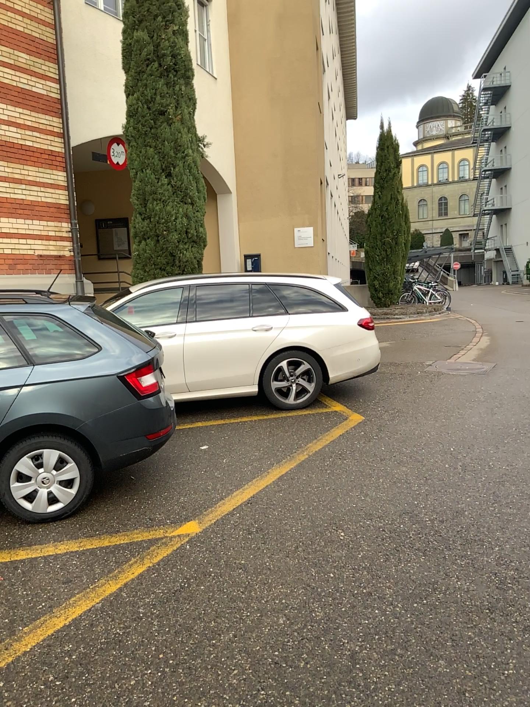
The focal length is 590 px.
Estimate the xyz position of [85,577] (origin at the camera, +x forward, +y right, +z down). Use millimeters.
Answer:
(3105, -942, 1223)

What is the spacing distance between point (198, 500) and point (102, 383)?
40.8 inches

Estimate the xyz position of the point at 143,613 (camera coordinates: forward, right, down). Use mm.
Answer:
(2777, -569, 1263)

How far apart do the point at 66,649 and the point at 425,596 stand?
1.65 m

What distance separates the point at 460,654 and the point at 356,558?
846 millimetres

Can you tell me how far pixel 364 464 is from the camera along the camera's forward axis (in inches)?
179

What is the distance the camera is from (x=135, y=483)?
441 cm

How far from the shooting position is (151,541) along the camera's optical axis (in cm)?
348

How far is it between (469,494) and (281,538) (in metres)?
1.38

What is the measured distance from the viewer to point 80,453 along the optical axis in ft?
12.5

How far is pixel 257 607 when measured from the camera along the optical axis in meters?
2.78

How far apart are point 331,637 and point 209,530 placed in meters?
1.23

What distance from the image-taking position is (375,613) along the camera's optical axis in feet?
8.85

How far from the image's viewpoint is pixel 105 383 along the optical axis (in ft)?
12.6

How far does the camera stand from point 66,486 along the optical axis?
3801 mm

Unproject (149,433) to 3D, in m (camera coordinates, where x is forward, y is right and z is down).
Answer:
(4.11, -0.80, 0.61)

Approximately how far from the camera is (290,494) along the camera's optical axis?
4074 mm
